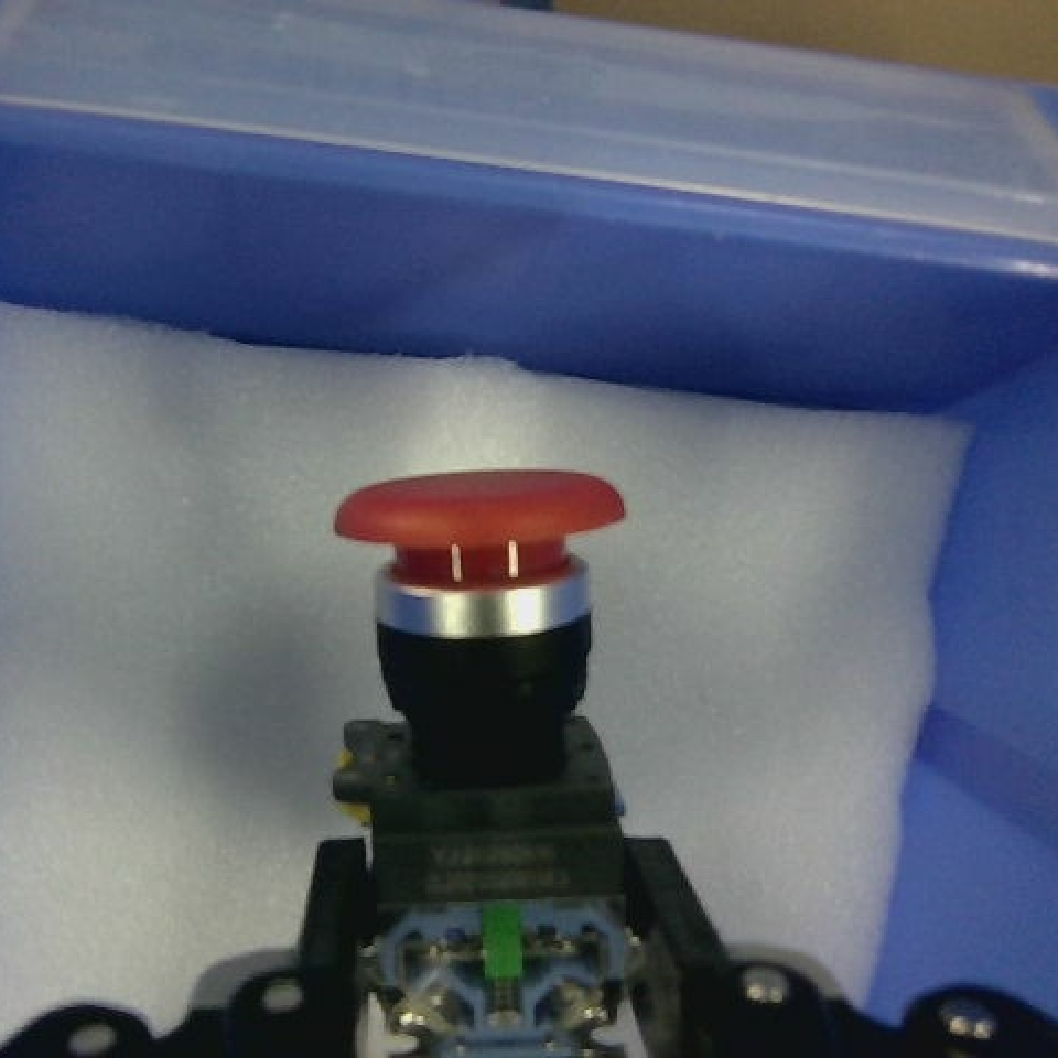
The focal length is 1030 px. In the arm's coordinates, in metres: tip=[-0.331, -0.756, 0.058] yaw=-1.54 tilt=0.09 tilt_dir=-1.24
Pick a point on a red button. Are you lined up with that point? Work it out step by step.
Red button: at (472, 527)
Going straight down, the gripper lands at: (492, 897)
Offset right in the picture ≈ -0.006 m
Offset up in the picture ≈ 0.060 m
Picture right, in the arm's axes = (cos(yaw), sin(yaw)) = (cos(-1.54), sin(-1.54)) = (0.031, -1.000)
Picture up, in the arm's axes = (-sin(yaw), cos(yaw)) = (1.000, 0.031)
Move = offset right * picture right + offset up * picture up = -0.006 * (0.031, -1.000) + 0.060 * (1.000, 0.031) = (0.060, 0.008) m
New position = tip + move = (-0.331, -0.756) + (0.060, 0.008) = (-0.271, -0.748) m
Distance to move = sqrt(0.060^2 + 0.008^2) = 0.061 m
Lined up (within 0.02 m)? 0.061 >= 0.02, so no
